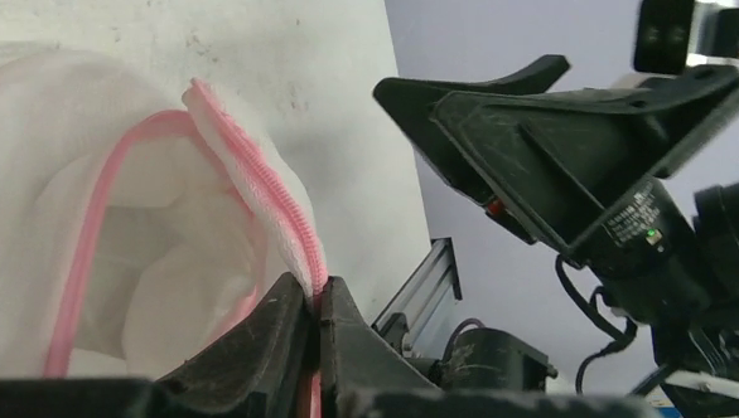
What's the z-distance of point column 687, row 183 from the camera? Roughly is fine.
The distance between the lens and point column 687, row 183 is 630 millimetres.
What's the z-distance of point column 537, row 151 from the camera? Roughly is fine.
The distance between the lens and point column 537, row 151 is 226 millimetres.
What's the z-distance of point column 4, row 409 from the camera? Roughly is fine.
The distance between the lens and point column 4, row 409 is 31 millimetres.
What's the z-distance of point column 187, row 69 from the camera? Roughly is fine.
The distance between the lens and point column 187, row 69 is 322 millimetres.
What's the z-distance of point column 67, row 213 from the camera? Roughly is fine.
The distance between the lens and point column 67, row 213 is 232 millimetres.
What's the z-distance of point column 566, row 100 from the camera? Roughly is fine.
The distance between the lens and point column 566, row 100 is 222 millimetres.
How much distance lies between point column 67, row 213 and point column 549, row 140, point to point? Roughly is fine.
The Euclidean distance from point column 67, row 213 to point column 549, row 140 measures 208 millimetres.
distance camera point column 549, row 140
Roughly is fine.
The scene depth at point column 549, row 140 is 227 millimetres.
